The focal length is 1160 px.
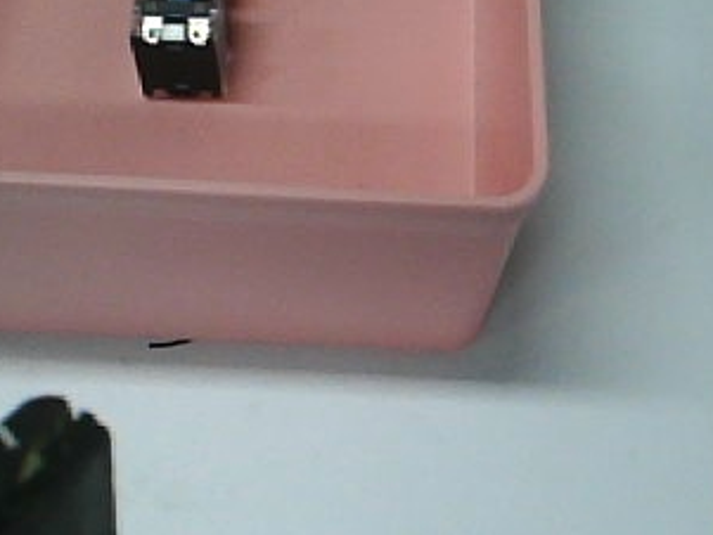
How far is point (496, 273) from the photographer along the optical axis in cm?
33.0

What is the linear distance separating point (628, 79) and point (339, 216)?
19.1 centimetres

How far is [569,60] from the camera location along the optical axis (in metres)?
0.449

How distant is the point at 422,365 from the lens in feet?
1.254

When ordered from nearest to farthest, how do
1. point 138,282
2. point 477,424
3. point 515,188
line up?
point 515,188, point 138,282, point 477,424

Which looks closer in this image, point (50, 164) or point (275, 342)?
point (275, 342)

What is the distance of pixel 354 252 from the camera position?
31.7cm

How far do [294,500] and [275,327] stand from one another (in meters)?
0.052

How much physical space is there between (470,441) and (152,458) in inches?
3.84

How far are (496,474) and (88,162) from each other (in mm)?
179

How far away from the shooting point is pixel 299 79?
43.8 centimetres

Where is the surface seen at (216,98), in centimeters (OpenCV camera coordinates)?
(-5.2, -6.3, 43.1)

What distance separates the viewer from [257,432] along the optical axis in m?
0.371

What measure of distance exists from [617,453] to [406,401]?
2.65 inches

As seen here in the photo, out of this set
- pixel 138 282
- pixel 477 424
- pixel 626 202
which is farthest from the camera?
pixel 626 202

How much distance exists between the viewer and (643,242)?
1.335 feet

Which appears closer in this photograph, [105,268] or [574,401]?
[105,268]

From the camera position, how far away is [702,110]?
1.433 feet

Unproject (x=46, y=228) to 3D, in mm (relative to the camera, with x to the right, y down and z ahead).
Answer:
(-83, -11, 316)

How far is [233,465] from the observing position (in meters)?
0.365

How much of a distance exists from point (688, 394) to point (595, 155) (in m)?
0.096

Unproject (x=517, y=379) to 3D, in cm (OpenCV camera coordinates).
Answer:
(5.2, 3.6, 38.0)
